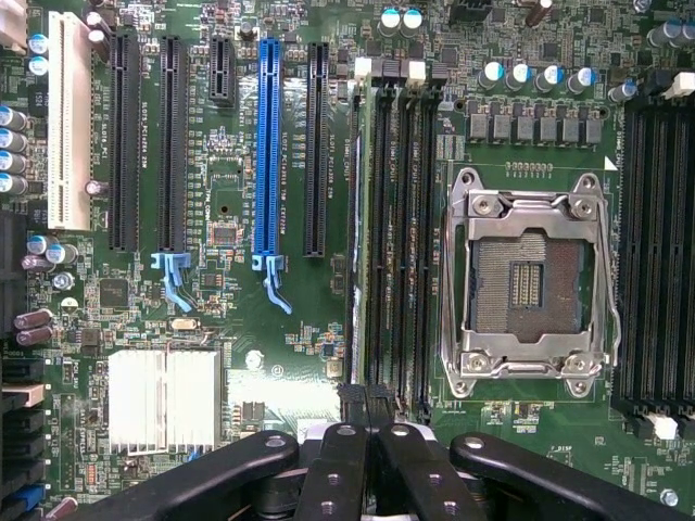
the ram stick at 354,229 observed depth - 19 centimeters.
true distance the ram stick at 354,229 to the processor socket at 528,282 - 8 centimeters.
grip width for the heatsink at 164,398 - 4 centimeters.
